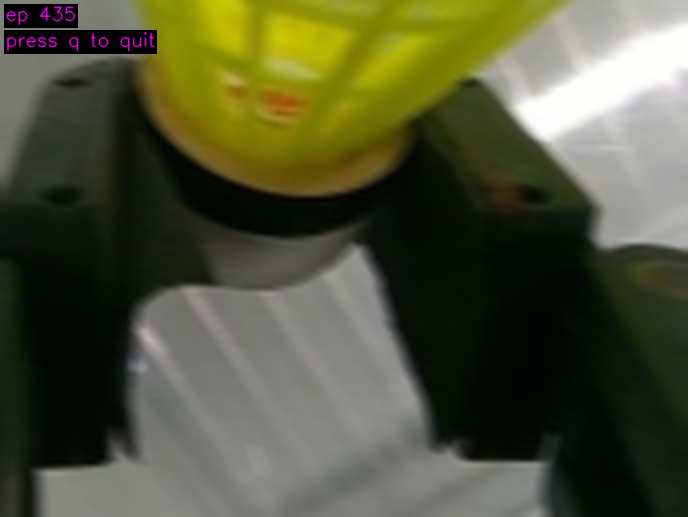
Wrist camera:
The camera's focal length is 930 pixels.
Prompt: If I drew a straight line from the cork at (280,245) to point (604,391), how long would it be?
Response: approx. 3.6 cm

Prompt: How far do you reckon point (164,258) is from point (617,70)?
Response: approx. 9.4 cm

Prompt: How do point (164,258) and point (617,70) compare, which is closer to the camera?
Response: point (164,258)

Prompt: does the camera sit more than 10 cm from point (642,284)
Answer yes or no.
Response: no

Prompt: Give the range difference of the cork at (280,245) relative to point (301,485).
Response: approx. -6.9 cm

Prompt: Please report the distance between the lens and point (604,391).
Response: approx. 7.9 cm

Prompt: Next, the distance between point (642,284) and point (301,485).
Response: approx. 10.0 cm

